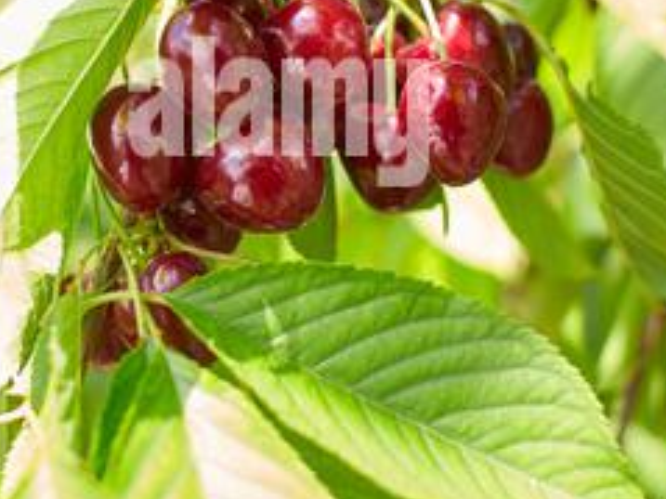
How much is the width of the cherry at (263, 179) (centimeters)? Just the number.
2.4
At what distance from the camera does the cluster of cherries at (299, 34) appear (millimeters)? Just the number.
435
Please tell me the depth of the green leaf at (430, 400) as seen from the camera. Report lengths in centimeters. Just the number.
38.8
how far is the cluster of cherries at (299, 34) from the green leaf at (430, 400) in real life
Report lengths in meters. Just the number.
0.082
